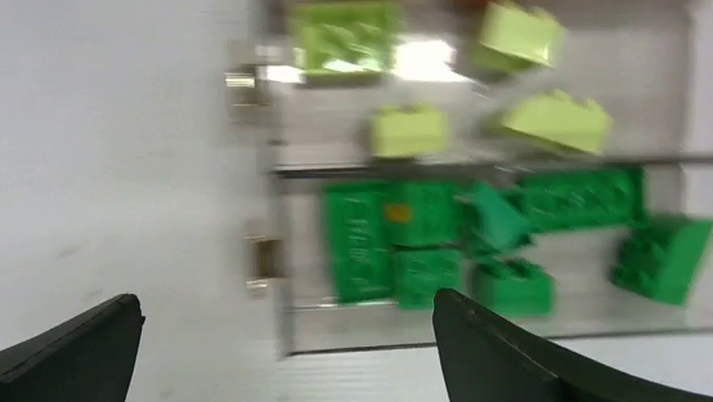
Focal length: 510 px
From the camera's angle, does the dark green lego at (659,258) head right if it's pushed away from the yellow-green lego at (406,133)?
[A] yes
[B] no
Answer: A
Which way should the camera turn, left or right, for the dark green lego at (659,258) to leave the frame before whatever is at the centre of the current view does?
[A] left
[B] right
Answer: A
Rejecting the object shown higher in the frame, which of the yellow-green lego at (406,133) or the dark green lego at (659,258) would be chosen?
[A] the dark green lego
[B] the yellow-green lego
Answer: A
